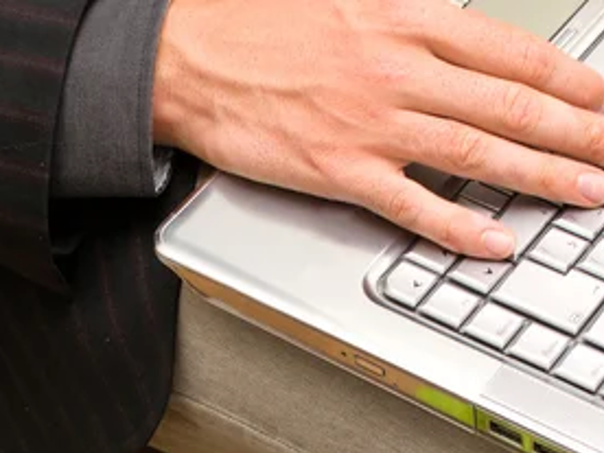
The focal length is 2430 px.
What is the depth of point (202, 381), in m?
0.935
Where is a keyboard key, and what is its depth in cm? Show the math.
Pixel: (552, 296)
Edge pixels: (500, 287), (600, 303)
Span in the image = sqrt((600 - 500)**2 + (303 - 287)**2) = 101 px
Actual span ~ 3.4 cm
Depth = focal length * actual span / span in the image = 2430 * 3.4 / 101 = 81.8 cm
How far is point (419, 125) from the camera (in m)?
0.859
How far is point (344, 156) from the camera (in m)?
0.848
